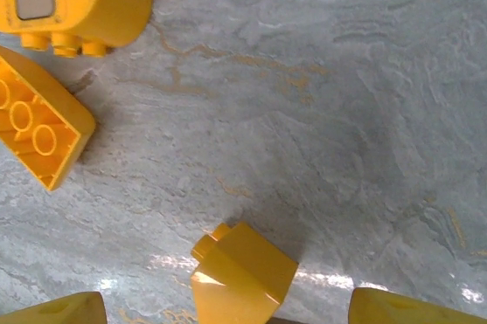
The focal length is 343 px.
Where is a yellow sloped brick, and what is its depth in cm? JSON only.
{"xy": [240, 291], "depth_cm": 10.8}
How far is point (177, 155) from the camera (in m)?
0.147
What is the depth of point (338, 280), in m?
0.130
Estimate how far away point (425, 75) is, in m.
0.110
